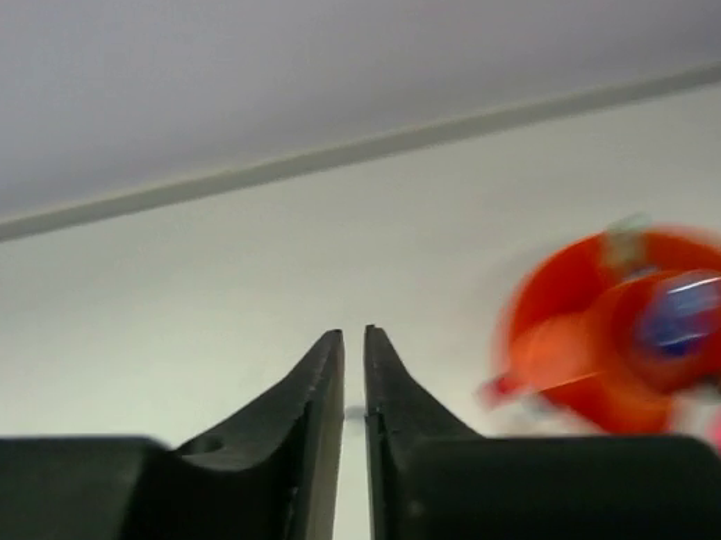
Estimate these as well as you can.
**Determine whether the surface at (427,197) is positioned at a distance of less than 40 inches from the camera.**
Yes

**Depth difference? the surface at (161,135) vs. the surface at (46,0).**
4.7 inches

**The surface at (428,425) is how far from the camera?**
3.3 inches

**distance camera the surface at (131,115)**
20.0 inches

